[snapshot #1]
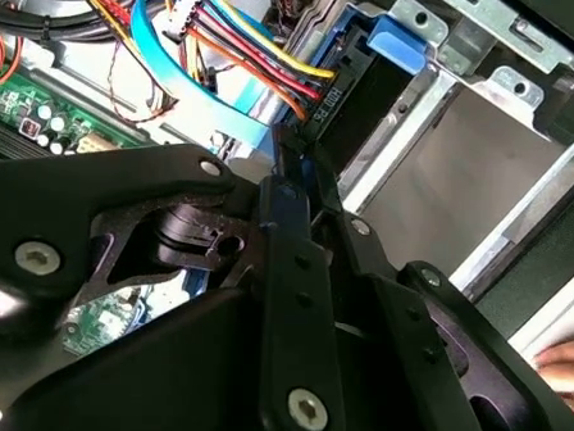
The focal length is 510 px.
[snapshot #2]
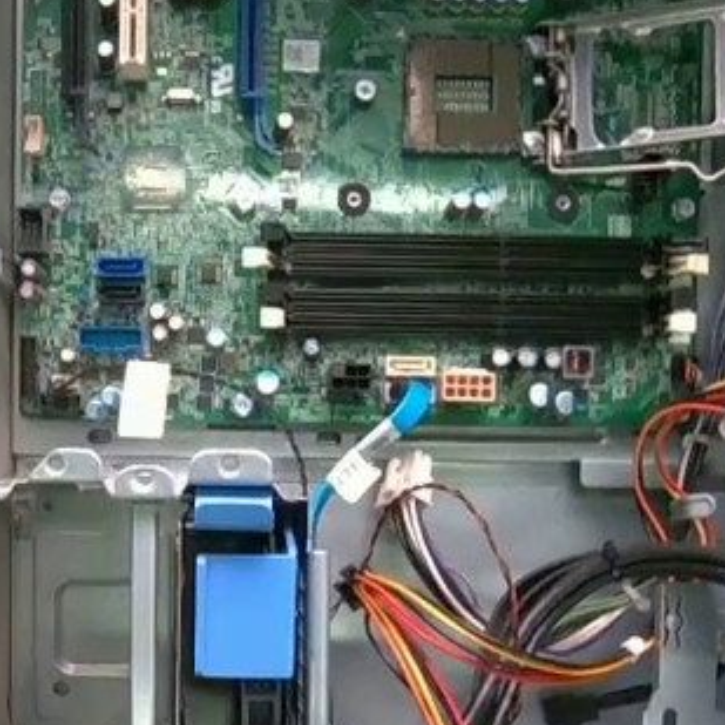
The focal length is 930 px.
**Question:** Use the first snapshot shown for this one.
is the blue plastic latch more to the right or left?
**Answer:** right

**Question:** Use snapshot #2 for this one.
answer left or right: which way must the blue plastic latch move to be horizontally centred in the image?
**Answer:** right

